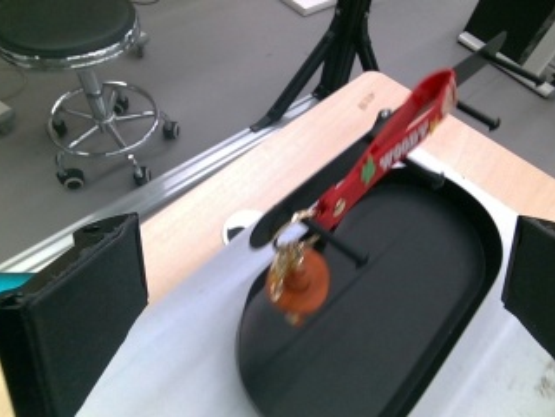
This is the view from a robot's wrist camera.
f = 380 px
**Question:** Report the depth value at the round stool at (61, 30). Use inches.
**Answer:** 32.6 in from the camera.

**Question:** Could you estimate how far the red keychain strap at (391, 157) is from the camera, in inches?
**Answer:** Its depth is about 7.2 in.

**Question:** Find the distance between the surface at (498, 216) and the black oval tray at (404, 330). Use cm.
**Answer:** That's roughly 18.9 cm.

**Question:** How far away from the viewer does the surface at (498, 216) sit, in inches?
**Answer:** Estimated at 16.4 in.

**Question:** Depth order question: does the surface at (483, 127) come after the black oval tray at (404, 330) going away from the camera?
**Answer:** yes

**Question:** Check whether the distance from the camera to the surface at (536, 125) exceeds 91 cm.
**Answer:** yes

